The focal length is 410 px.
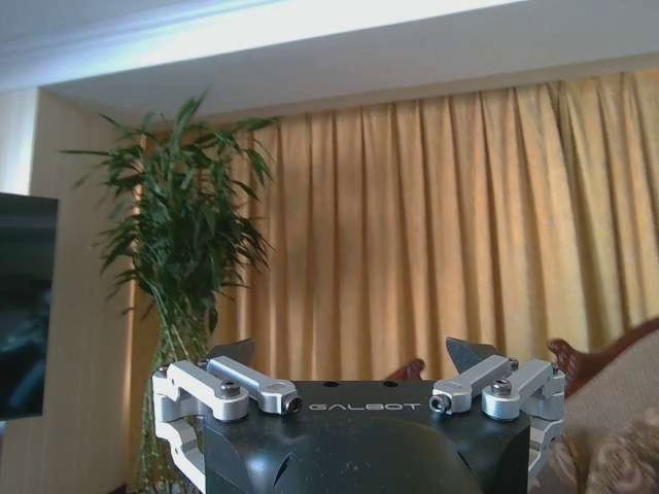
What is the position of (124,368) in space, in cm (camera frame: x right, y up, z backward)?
(-128.9, -73.0, -251.7)

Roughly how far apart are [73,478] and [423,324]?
2034 millimetres

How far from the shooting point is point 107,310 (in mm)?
2414

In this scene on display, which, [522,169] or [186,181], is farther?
[522,169]

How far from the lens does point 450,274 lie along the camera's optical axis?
2227 mm

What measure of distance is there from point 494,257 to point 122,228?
184.6 cm

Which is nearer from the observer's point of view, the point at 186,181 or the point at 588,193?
the point at 186,181

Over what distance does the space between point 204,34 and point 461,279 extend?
5.787 feet

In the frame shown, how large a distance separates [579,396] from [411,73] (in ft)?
5.35

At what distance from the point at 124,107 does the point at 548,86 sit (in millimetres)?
2395

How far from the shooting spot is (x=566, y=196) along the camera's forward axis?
83.40 inches

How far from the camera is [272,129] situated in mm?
2535

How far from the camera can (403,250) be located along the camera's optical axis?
2.31 metres

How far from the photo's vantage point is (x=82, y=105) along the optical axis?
2241mm

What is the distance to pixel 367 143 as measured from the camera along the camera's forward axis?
8.026 ft

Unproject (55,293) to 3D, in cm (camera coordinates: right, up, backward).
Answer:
(-142.8, -21.6, -208.5)

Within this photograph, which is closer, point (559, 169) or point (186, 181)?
point (186, 181)

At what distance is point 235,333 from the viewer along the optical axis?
2440mm

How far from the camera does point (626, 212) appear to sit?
2.10m

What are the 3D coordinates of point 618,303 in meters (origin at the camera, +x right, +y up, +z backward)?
(1.466, -0.260, -2.047)

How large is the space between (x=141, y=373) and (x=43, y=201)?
1214 mm
